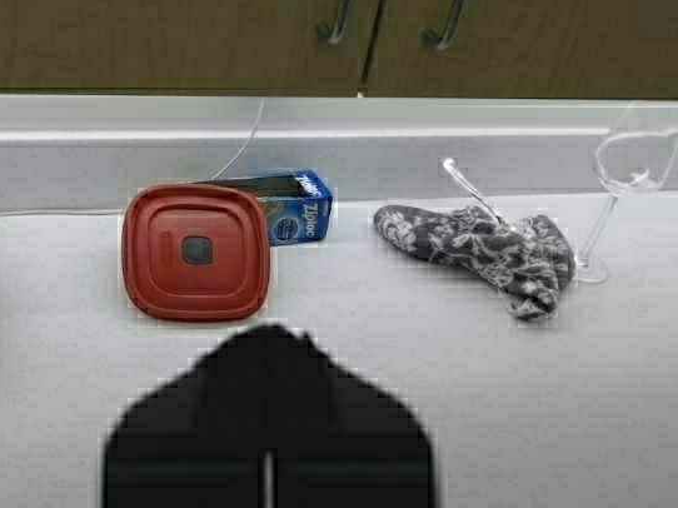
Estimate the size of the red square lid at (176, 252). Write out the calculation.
Actual size ≈ 13.6 cm
Edge pixels: (123, 252), (268, 252)
Size in the image = 268 − 123 = 145 px
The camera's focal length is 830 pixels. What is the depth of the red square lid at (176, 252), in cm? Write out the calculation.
Distance from the camera = focal length × actual size ÷ size in the image = 830 × 13.6 ÷ 145 = 77.8 cm
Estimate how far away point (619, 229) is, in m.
1.012
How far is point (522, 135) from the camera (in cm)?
96.9
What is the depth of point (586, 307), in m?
0.877
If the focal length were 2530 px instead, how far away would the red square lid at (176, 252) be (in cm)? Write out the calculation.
Distance from the camera = focal length × actual size ÷ size in the image = 2530 × 13.6 ÷ 145 = 237.3 cm
